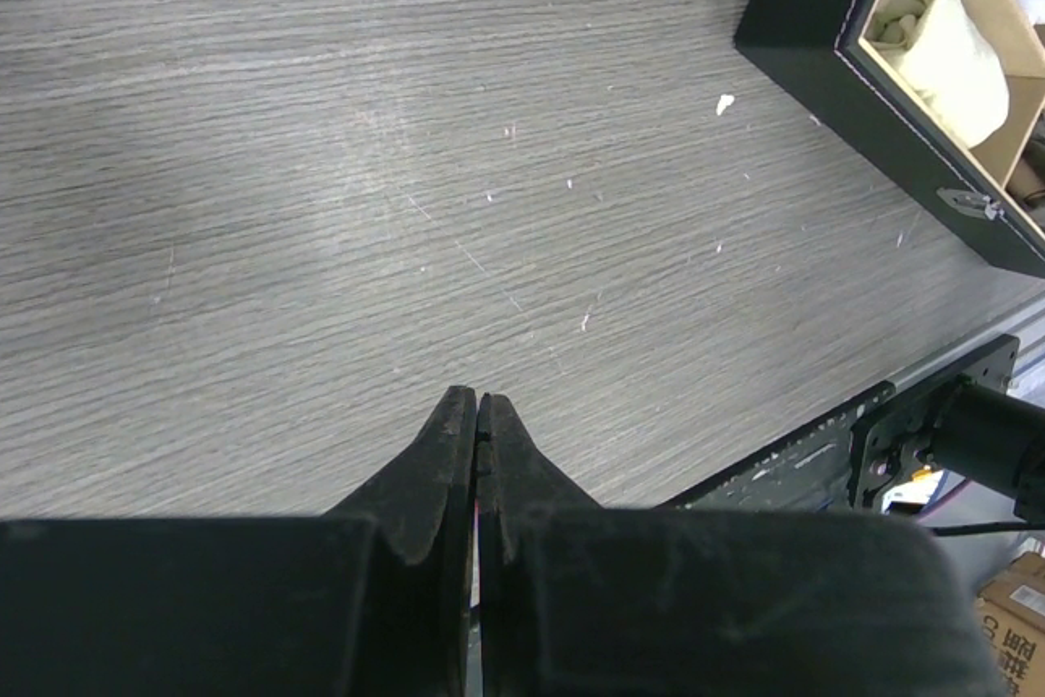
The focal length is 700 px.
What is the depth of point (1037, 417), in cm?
43.5
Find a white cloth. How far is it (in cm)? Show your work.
Pixel: (925, 36)
Edge pixels: (909, 83), (974, 27)
Size in pixels = sqrt((974 - 909)**2 + (83 - 27)**2) = 86 px
Actual size ~ 3.5 cm
Distance = focal length * actual size / size in pixels = 700 * 3.5 / 86 = 28.5 cm
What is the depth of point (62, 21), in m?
0.158
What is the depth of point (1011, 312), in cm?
52.5
